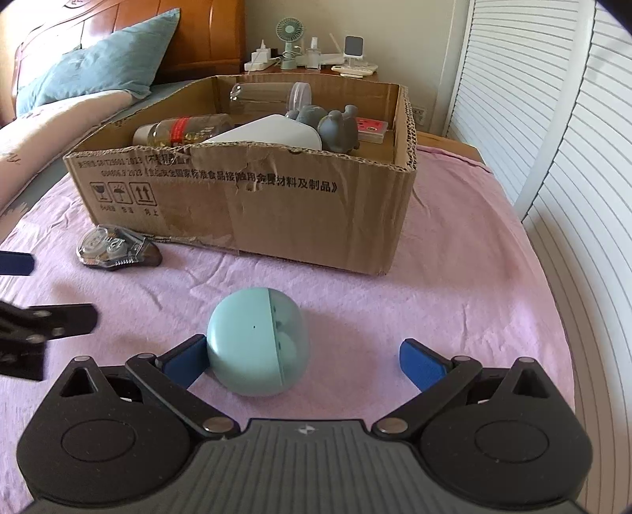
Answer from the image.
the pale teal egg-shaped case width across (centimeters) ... 4
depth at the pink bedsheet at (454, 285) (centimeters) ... 18
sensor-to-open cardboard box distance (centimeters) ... 16
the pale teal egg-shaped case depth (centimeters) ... 12
